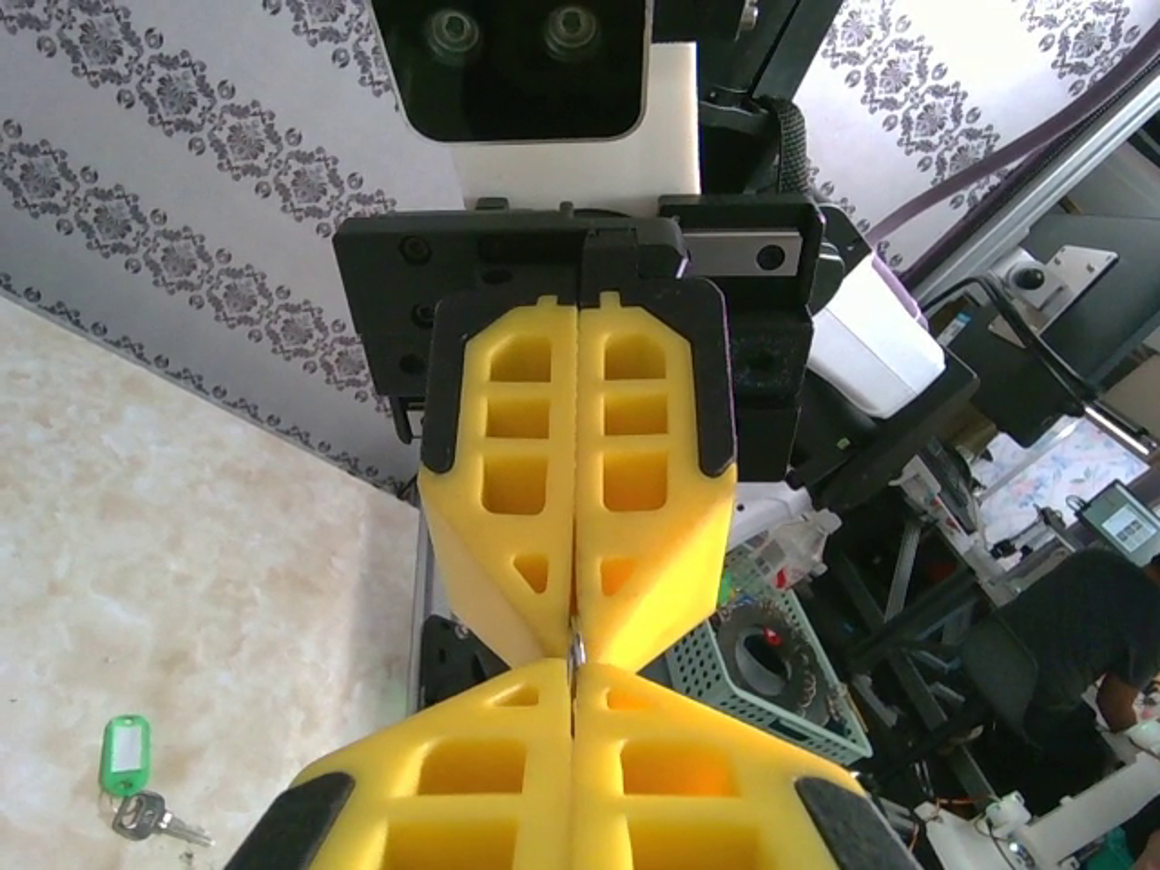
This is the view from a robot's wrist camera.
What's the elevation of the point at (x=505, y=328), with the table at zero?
approximately 39.2 cm
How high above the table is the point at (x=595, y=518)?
approximately 38.7 cm
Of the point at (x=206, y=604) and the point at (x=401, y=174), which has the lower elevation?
the point at (x=206, y=604)
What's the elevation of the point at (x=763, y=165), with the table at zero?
approximately 44.6 cm
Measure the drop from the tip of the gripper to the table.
approximately 37.6 cm
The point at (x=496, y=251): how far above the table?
approximately 39.5 cm
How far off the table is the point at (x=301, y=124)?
approximately 24.4 cm
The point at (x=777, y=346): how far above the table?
approximately 41.6 cm
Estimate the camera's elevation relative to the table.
approximately 43.5 cm
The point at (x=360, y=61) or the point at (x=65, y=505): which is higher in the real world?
the point at (x=360, y=61)
